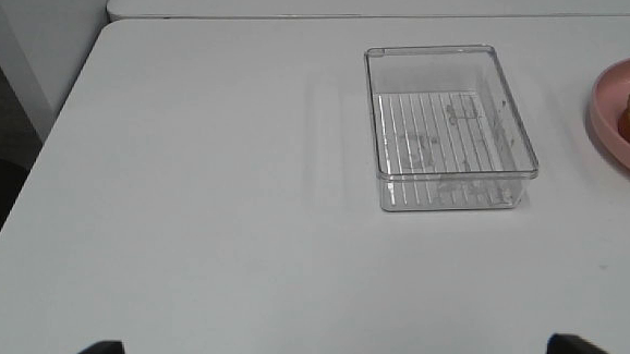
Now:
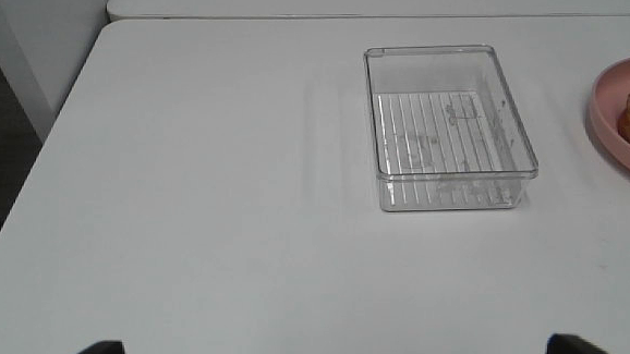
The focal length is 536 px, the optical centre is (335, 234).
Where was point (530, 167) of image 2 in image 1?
[530, 167]
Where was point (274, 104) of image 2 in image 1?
[274, 103]
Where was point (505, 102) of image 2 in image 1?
[505, 102]
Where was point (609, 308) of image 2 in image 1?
[610, 308]
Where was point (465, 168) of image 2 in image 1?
[466, 168]
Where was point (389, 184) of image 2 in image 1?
[390, 184]
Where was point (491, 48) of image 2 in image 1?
[491, 48]
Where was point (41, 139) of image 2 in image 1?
[42, 139]
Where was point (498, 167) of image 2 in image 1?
[499, 167]
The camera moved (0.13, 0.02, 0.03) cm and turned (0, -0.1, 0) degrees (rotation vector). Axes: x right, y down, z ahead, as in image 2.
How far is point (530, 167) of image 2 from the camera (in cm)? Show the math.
Match in image 1: (530, 167)
Lens distortion: small
Corrected for the turn = (530, 167) rotated by (0, 0.1, 0) degrees = (531, 167)
Shift in x = 531 − 530 = 1 px, too small to triangulate
Depth by eye ≈ 45.0 cm
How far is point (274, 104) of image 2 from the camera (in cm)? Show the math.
Match in image 1: (274, 103)
Lens distortion: small
Corrected for the turn = (274, 103) rotated by (0, 0.1, 0) degrees = (275, 103)
Shift in x = 275 − 274 = 1 px, too small to triangulate
Depth by eye ≈ 57.3 cm
